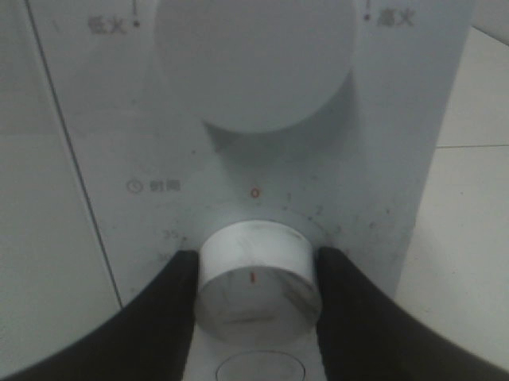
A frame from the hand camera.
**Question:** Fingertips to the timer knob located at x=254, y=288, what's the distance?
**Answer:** 1.4 cm

